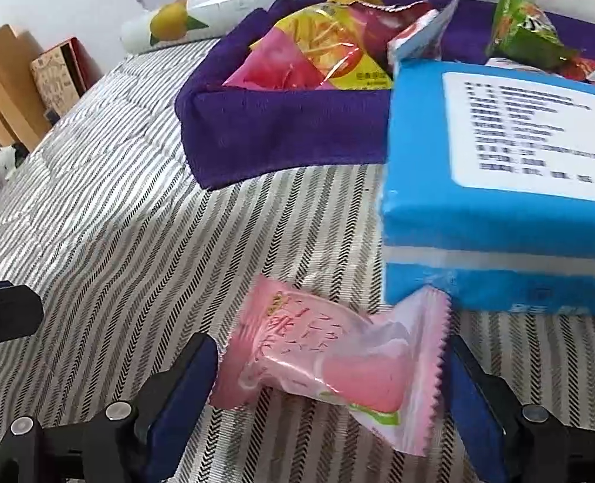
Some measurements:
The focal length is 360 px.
### How far would I have to move to get from pixel x=558, y=57 to pixel x=504, y=405 in a straight line?
Options: 0.360 meters | 0.229 meters
0.229 meters

### which is deeper pixel x=493, y=478 or pixel x=79, y=355
Options: pixel x=493, y=478 | pixel x=79, y=355
pixel x=79, y=355

### From where this photo was taken, how far away is pixel x=190, y=388?
Options: 0.091 meters | 0.180 meters
0.091 meters

### Of the two, pixel x=587, y=276 and pixel x=153, y=254, which one is farther back?
Options: pixel x=587, y=276 | pixel x=153, y=254
pixel x=153, y=254

### is pixel x=504, y=405 closer than 0.2 meters to the camera
Options: Yes | No
Yes

